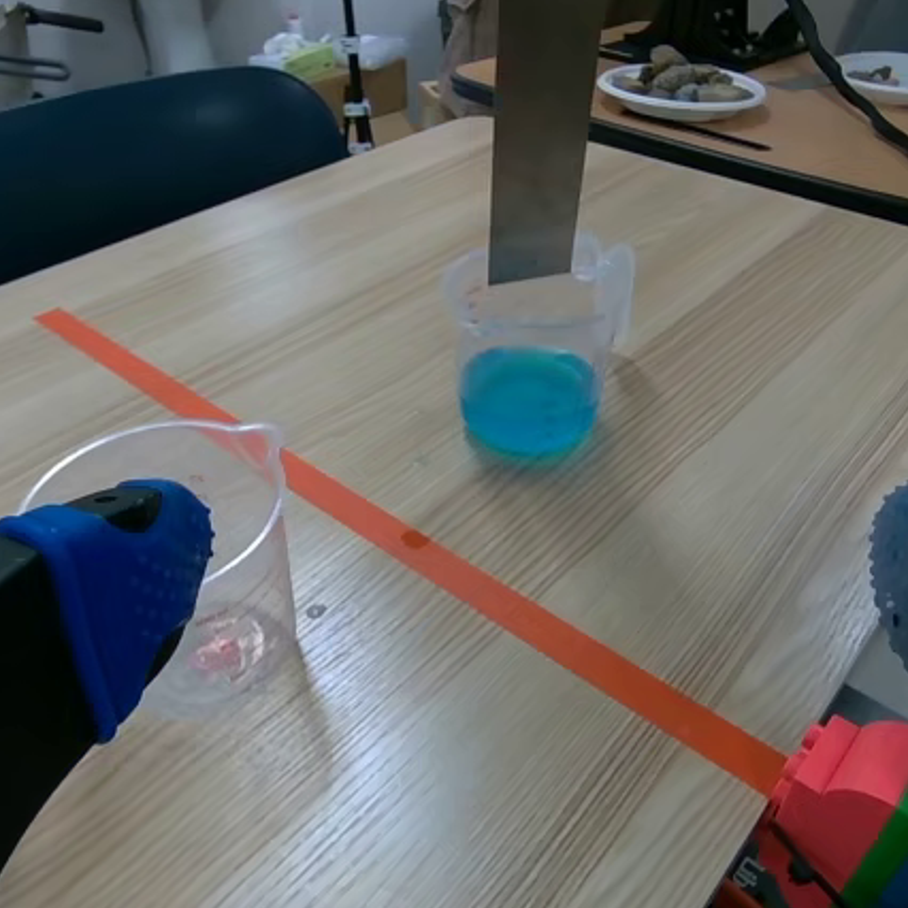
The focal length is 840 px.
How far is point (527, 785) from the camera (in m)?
0.303
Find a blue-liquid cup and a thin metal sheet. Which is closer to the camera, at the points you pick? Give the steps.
Blue-liquid cup: at (538, 337), depth ≈ 40.0 cm
Thin metal sheet: at (550, 11), depth ≈ 30.0 cm
Comparison: 30.0 < 40.0
Answer: thin metal sheet
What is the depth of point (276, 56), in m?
2.202
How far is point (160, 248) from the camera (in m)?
0.650
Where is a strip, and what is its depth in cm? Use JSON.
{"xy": [747, 757], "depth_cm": 31.1}
